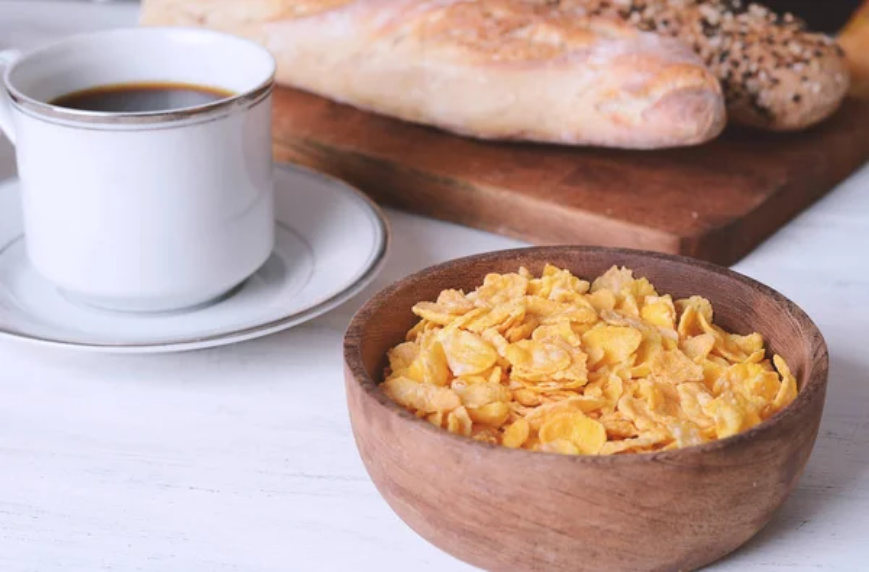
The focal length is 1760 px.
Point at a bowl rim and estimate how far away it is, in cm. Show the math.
Pixel: (500, 449)
Edge pixels: (343, 349), (826, 367)
Apparent span = √((826 − 343)² + (367 − 349)²) = 483 px
Real span ≈ 12.8 cm
Depth = focal length × real span / apparent span = 1760 × 12.8 / 483 = 46.6 cm
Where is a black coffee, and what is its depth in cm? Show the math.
Pixel: (141, 97)
Edge pixels: (51, 102), (232, 94)
Apparent span = √((232 − 51)² + (102 − 94)²) = 181 px
Real span ≈ 6.3 cm
Depth = focal length × real span / apparent span = 1760 × 6.3 / 181 = 61.3 cm
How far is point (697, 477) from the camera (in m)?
0.436
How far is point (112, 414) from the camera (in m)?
0.544
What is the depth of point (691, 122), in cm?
66.3
